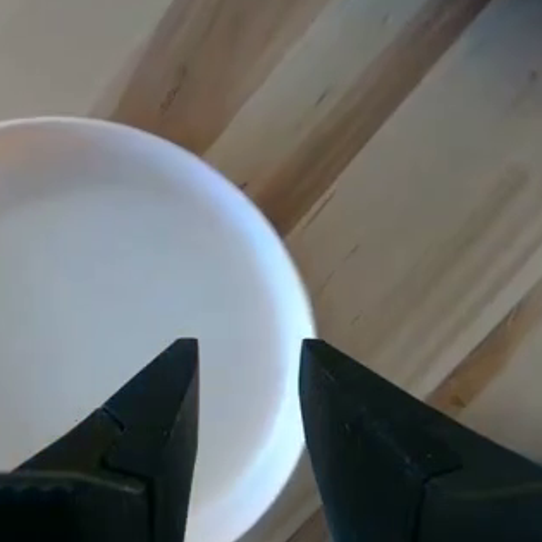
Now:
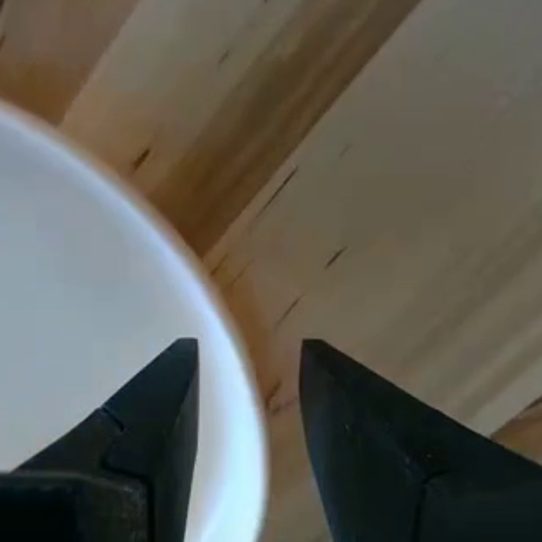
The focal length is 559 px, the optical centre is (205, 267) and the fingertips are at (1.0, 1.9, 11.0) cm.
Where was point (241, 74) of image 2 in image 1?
[304, 138]
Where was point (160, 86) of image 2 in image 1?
[260, 143]
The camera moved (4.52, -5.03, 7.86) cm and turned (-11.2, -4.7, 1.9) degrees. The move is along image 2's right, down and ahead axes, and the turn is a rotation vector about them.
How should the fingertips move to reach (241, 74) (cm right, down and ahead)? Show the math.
Same point in image 1: (304, 138)
Lens distortion: small
Corrected for the turn = (304, 138) rotated by (11.2, 4.7, -1.9) degrees = (354, 8)
Disparity in x = 354 − 241 = 113 px
Pixels from centre = 354 − 205 = 149 px
Depth = (focal length × move right − pixels from centre × move ahead) / disparity = (559 × 4.52 − 149 × 7.86) / 113 = (2526.68 − 1171.14) / 113 = 1355.54 / 113 = 12.0 cm
Right of the camera = (x − centre x) × depth / focal length = (241 − 205) × 12.0 / 559 = 0.8 cm
Down from the camera = (y − centre y) × depth / focal length = (74 − 267) × 12.0 / 559 = -4.1 cm
From the fingertips = (right, down, depth) − fingertips = (0.8, -4.1, 12.0) − (1.0, 1.9, 11.0) = (-0.2, -6.0, 1.0) cm
Between the fingers? no
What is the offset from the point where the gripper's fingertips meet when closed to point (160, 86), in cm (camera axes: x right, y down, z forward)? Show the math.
Same point in image 1: (260, 143)
Lens distortion: small
Corrected for the turn = (260, 143) rotated by (11.2, 4.7, -1.9) degrees = (306, 16)
Disparity in x = 306 − 160 = 146 px
Pixels from centre = 306 − 205 = 101 px
Depth = (focal length × move right − pixels from centre × move ahead) / disparity = (559 × 4.52 − 101 × 7.86) / 146 = (2526.68 − 793.86) / 146 = 1732.82 / 146 = 11.9 cm
Right of the camera = (x − centre x) × depth / focal length = (160 − 205) × 11.9 / 559 = -1.0 cm
Down from the camera = (y − centre y) × depth / focal length = (86 − 267) × 11.9 / 559 = -3.9 cm
From the fingertips = (right, down, depth) − fingertips = (-1.0, -3.9, 11.9) − (1.0, 1.9, 11.0) = (-2.0, -5.8, 0.9) cm
Between the fingers? no
